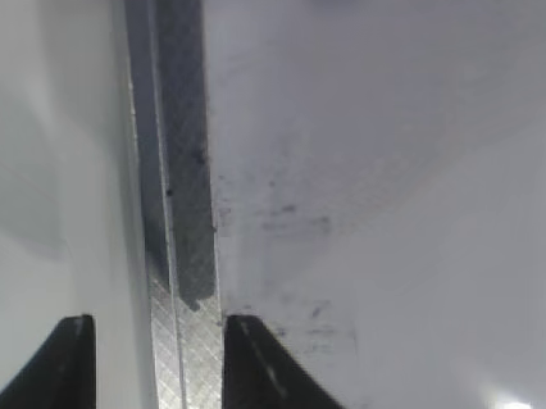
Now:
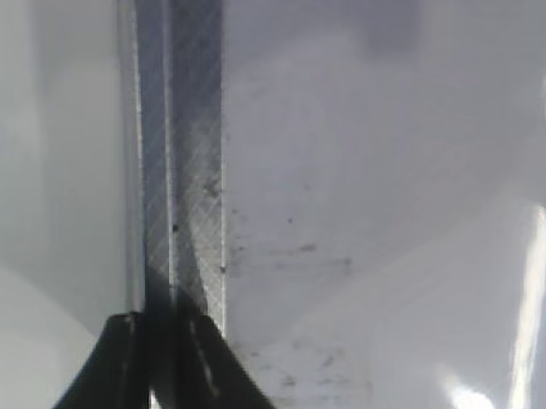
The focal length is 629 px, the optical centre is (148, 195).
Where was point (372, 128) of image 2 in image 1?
[341, 106]
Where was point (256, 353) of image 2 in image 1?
[249, 305]
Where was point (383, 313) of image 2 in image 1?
[362, 271]
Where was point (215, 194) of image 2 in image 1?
[203, 161]
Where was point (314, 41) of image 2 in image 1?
[286, 31]
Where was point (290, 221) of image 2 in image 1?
[273, 189]
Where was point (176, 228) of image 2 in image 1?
[169, 193]
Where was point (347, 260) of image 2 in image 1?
[326, 224]
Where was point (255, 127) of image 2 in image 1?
[238, 107]
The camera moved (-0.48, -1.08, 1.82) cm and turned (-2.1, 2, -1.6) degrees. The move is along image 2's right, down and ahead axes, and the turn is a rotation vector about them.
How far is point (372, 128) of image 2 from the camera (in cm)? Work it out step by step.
In image 1: (341, 106)
Lens distortion: small
Corrected for the turn = (341, 106) rotated by (2.1, -2, 1.6) degrees = (321, 88)
Disparity in x = 321 − 372 = -51 px
Pixels from centre = 321 − 148 = 173 px
Depth = (focal length × move right − pixels from centre × move ahead) / disparity = (629 × (-0.48) − 173 × 1.82) / (-51) = (-301.92 − 314.86) / (-51) = -616.78 / (-51) = 12.1 cm
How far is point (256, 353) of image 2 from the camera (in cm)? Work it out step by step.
In image 1: (249, 305)
Lens distortion: small
Corrected for the turn = (249, 305) rotated by (2.1, -2, 1.6) degrees = (223, 283)
Disparity in y = 283 − 353 = -70 px
Pixels from centre = 283 − 195 = 88 px
Depth = (focal length × move down − pixels from centre × move ahead) / disparity = (629 × (-1.08) − 88 × 1.82) / (-70) = (-679.32 − 160.16) / (-70) = -839.48 / (-70) = 12.0 cm
